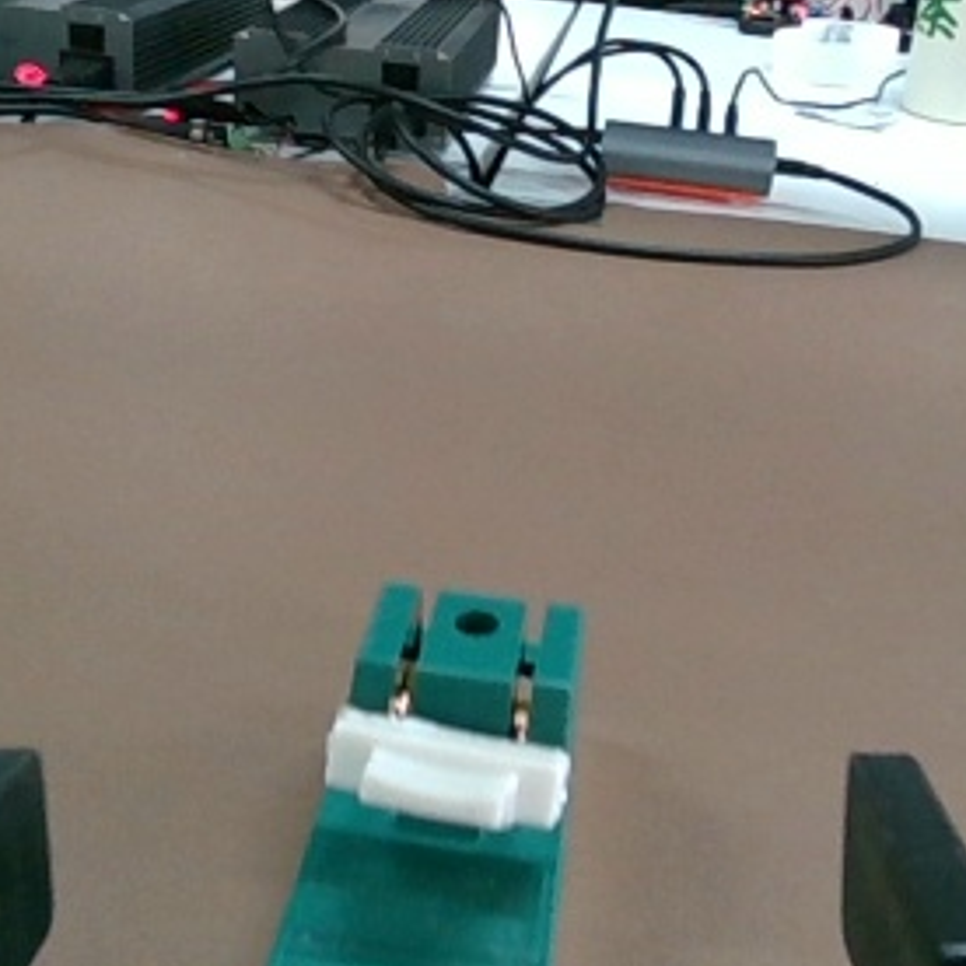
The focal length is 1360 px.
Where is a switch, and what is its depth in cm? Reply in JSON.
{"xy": [418, 925], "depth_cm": 21.3}
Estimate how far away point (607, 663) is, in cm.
33.4
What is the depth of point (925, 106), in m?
1.005
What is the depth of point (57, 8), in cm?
76.0
